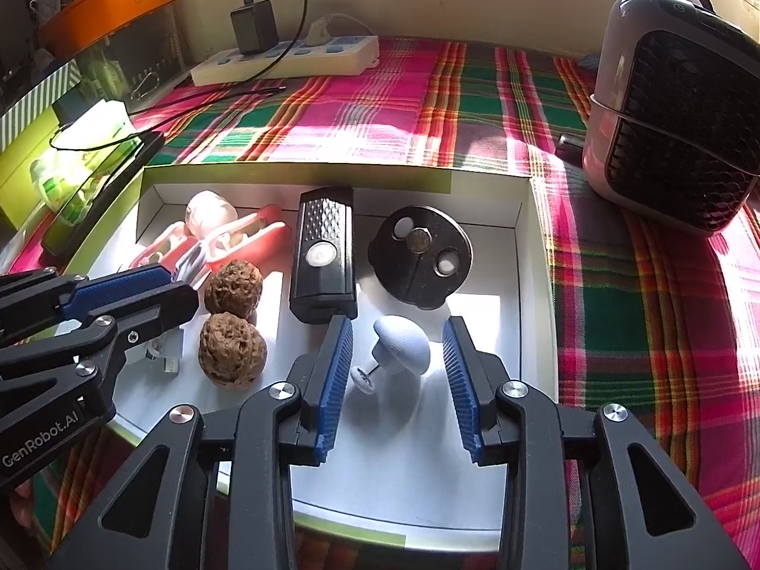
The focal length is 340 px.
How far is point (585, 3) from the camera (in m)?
0.30
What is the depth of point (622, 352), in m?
0.12
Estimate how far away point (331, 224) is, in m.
0.15
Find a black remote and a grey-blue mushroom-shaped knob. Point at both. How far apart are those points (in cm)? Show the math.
Black remote: at (324, 289), depth ~ 13.0 cm
Grey-blue mushroom-shaped knob: at (404, 347), depth ~ 10.7 cm
Gap across the image ~ 3.4 cm
Depth gap = 13.0 - 10.7 = 2.3 cm
Straight-line distance = sqrt(gap across the image**2 + depth gap**2) = sqrt(3.4**2 + 2.3**2) = 4.1 cm
